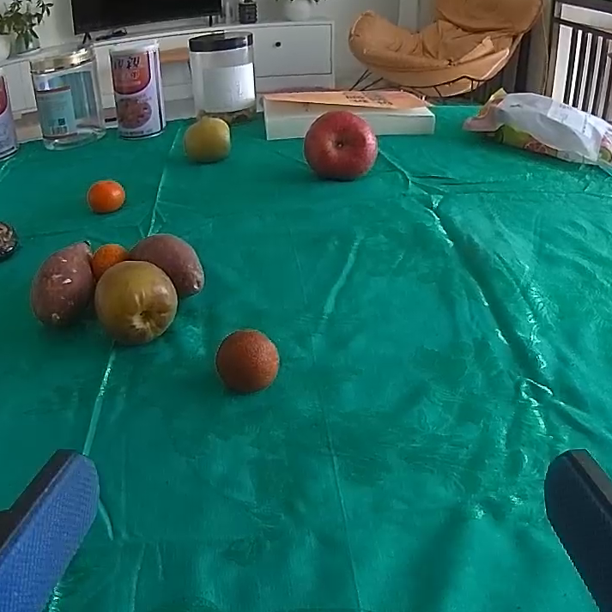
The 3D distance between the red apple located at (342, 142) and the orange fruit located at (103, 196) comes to 8.8 inches.
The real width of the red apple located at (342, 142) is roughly 2.6 inches.
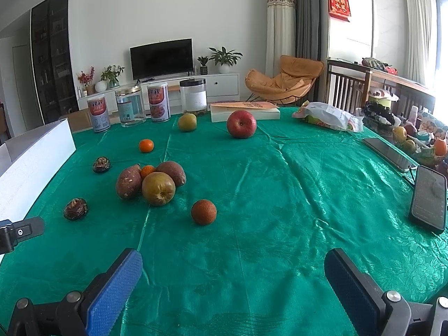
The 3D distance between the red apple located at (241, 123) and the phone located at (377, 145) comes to 14.5 inches.
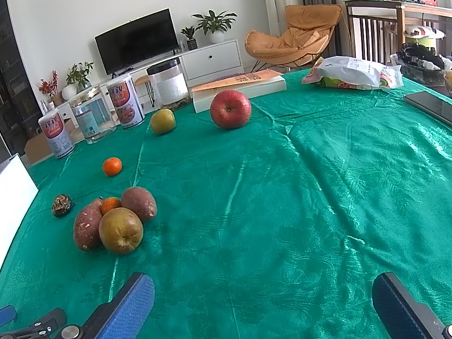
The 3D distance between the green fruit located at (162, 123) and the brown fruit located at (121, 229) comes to 11.5 inches.
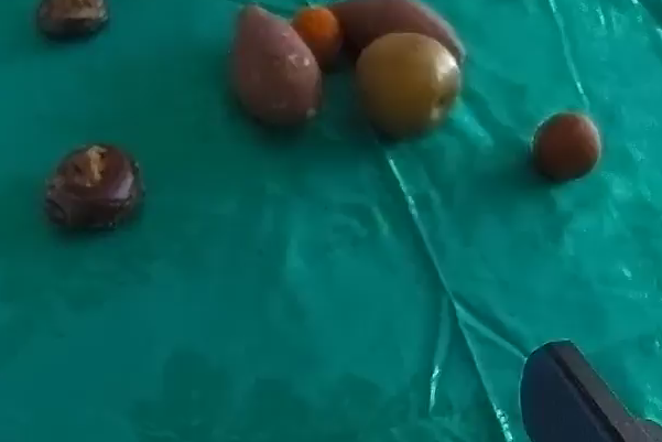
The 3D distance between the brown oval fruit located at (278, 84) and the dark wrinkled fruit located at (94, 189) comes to 3.7 inches.
